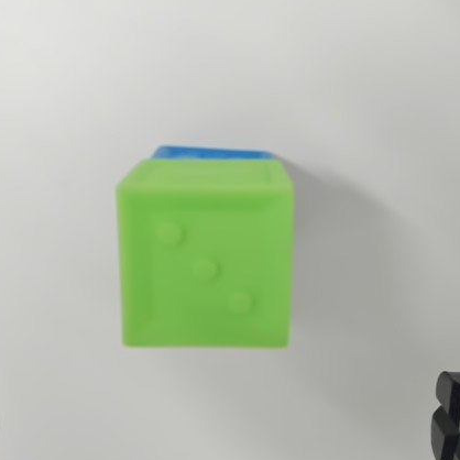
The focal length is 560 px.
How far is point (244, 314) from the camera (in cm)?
17.4
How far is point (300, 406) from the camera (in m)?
0.302
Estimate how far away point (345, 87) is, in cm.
25.7
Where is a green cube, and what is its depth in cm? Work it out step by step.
Position in the image: (203, 255)
Opposite edges: (119, 250), (292, 252)
Size in the image = sqrt((292 - 119)**2 + (252 - 250)**2) = 173 px
Actual size ~ 5.3 cm
Depth = focal length * actual size / size in the image = 560 * 5.3 / 173 = 17.2 cm
